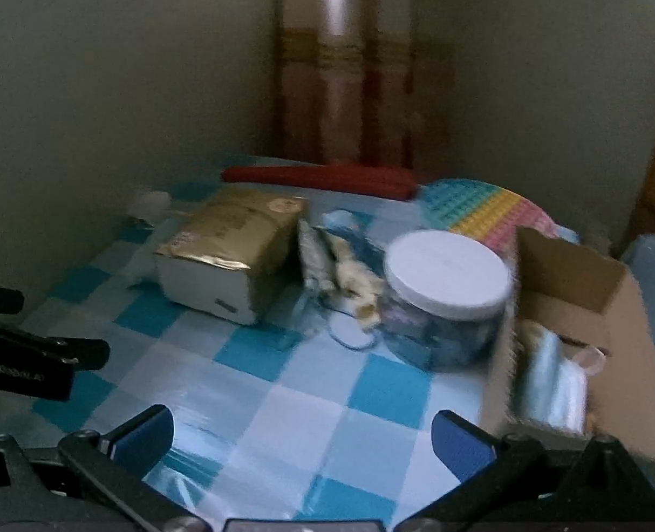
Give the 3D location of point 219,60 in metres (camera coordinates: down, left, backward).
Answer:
(-0.316, 0.157, -0.539)

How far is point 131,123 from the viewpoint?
42.0 centimetres

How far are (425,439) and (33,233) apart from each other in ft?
1.302

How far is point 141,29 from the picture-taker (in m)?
0.379

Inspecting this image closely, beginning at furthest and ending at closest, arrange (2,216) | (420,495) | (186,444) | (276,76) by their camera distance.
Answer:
(276,76)
(2,216)
(186,444)
(420,495)

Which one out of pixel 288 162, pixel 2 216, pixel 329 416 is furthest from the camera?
pixel 288 162

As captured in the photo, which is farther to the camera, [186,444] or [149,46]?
[149,46]

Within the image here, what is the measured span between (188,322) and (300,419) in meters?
0.135

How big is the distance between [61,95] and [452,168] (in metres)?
1.091

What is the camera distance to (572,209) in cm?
106.9

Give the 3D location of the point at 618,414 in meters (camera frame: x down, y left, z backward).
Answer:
(0.108, -0.237, -0.245)

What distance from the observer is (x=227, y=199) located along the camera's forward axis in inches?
15.05

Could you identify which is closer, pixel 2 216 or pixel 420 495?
pixel 420 495

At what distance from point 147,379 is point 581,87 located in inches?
46.93

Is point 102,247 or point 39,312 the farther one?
point 102,247

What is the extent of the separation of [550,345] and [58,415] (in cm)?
37.2

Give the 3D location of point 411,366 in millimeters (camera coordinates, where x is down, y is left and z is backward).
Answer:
(75, -65, -298)

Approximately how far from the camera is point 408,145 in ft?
2.742

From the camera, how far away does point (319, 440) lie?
24.2 centimetres

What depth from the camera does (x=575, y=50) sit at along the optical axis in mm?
830

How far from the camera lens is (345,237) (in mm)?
377

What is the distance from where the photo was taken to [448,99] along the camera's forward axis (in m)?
1.042

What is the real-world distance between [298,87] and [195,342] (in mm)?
553
